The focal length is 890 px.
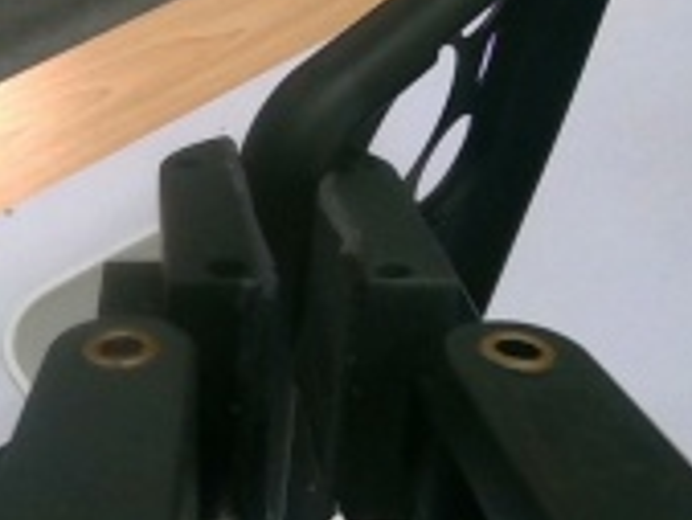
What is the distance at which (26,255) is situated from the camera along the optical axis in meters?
0.36

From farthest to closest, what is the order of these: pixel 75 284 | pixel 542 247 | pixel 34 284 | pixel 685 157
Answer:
pixel 685 157 → pixel 542 247 → pixel 34 284 → pixel 75 284

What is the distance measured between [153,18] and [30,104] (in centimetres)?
9.4

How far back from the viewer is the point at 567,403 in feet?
0.25

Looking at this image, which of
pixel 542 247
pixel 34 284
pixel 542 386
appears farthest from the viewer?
pixel 542 247

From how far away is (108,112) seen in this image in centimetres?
44.7

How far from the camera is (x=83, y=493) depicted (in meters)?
0.06

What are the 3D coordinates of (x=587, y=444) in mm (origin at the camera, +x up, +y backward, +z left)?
(-14, -71, -18)

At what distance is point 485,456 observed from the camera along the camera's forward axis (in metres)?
0.07

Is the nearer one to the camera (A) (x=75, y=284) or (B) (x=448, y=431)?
(B) (x=448, y=431)

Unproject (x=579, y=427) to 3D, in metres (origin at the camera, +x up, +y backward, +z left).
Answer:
(-0.013, -0.073, -0.018)

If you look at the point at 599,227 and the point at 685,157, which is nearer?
the point at 599,227

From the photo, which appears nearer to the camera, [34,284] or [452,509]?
[452,509]

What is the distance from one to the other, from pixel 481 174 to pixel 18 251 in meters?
0.25

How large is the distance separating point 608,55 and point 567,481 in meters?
0.44

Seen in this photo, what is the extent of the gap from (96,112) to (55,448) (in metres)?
0.41

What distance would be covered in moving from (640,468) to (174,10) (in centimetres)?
47.8

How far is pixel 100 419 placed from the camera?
6.9 centimetres

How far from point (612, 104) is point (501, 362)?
1.296 feet

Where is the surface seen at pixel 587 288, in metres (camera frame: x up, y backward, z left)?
(-0.012, -0.379, -0.096)

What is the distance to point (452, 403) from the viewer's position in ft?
0.26

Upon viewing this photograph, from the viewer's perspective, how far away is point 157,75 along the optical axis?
468 mm

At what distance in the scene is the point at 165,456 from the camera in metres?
0.07
